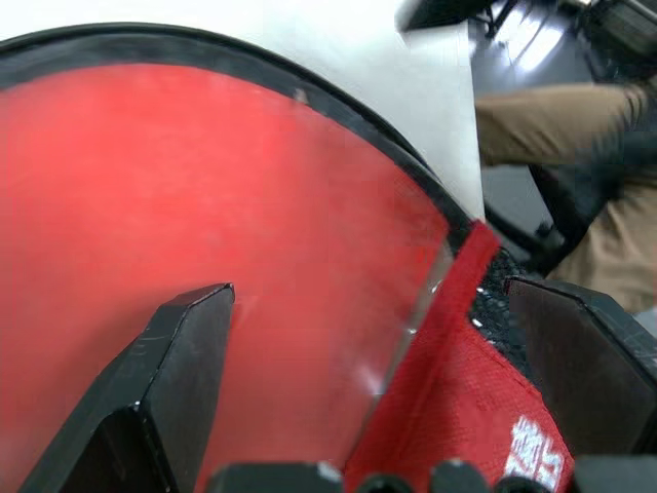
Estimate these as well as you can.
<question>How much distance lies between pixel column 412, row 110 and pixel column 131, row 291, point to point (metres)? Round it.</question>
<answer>0.17</answer>
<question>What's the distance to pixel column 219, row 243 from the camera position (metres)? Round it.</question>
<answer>0.12</answer>
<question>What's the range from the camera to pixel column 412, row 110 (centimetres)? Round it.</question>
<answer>21</answer>
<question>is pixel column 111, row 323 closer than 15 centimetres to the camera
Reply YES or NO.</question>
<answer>YES</answer>
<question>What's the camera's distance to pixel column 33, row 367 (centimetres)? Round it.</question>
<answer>9</answer>
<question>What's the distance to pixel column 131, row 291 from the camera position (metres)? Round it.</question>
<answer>0.10</answer>
